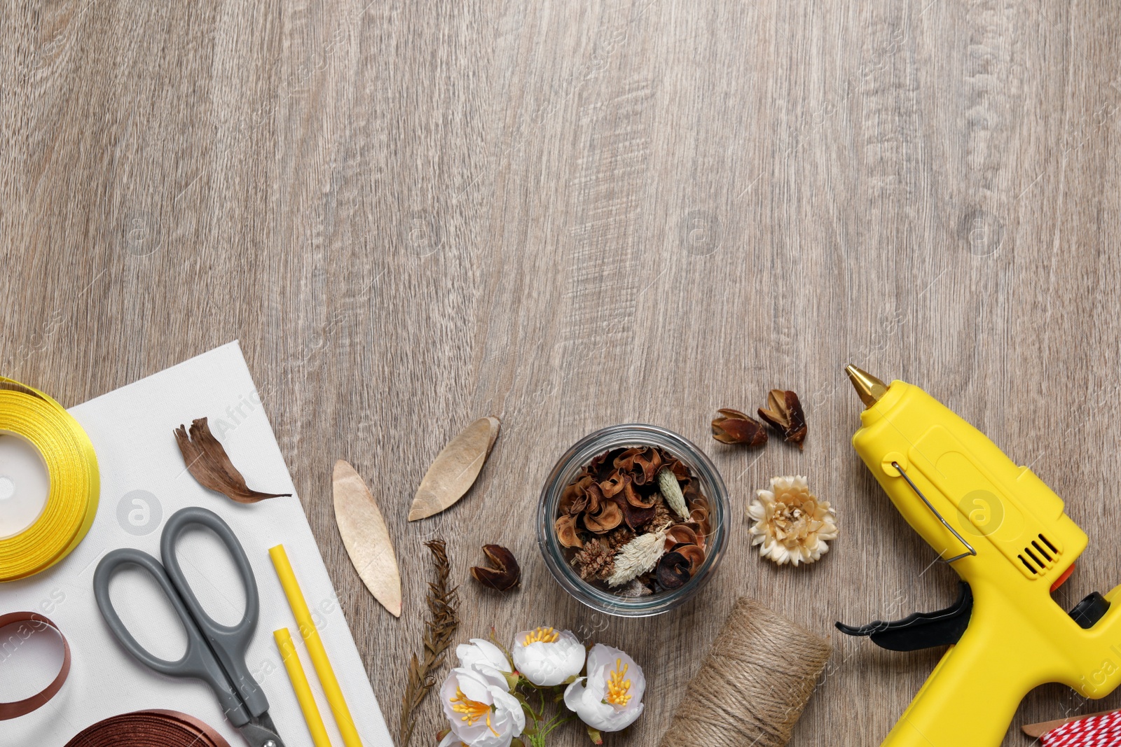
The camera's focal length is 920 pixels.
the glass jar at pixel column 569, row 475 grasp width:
8.5 cm
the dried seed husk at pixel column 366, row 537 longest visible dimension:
7.8 cm
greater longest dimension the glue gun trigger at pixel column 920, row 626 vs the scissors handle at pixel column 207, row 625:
the scissors handle
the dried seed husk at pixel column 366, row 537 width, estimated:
2.2 cm
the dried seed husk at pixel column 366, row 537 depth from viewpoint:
43.2 cm
